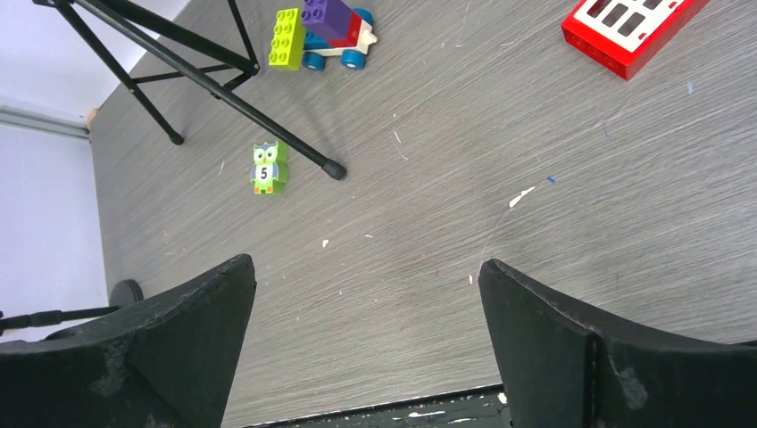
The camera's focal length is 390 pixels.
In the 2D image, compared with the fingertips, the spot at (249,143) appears higher.
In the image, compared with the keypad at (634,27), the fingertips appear lower.
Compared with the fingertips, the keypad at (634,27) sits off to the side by 192 millimeters right.
